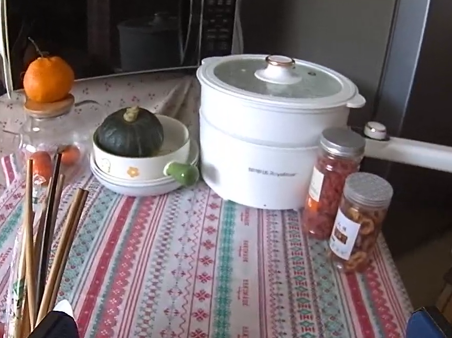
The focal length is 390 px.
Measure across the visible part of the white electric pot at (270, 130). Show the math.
Actual span: about 22.7 cm
Opposite edges: (280, 56), (280, 209)
Span in pixels = 209 - 56 = 153 px
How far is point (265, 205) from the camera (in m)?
0.571
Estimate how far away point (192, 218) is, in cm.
55.3
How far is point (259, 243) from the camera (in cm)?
52.5
